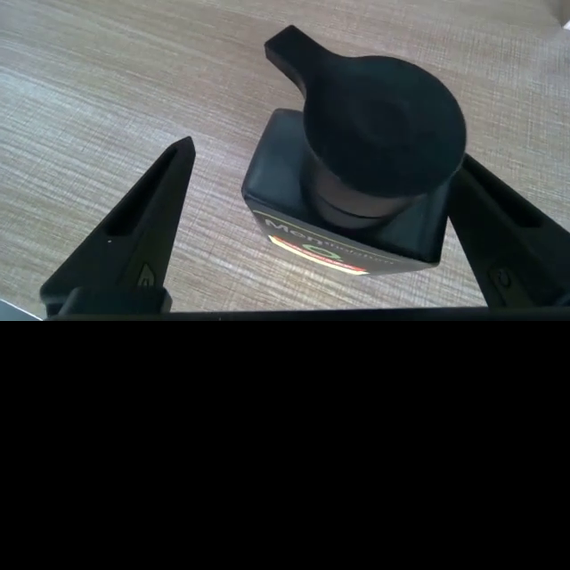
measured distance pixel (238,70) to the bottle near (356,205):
18 cm
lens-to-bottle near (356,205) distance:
6 cm
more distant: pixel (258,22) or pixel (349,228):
Pixel (258,22)
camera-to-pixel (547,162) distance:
19 cm
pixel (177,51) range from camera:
23 cm
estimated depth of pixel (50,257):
18 cm
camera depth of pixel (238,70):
22 cm
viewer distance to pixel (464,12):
24 cm
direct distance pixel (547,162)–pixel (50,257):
33 cm
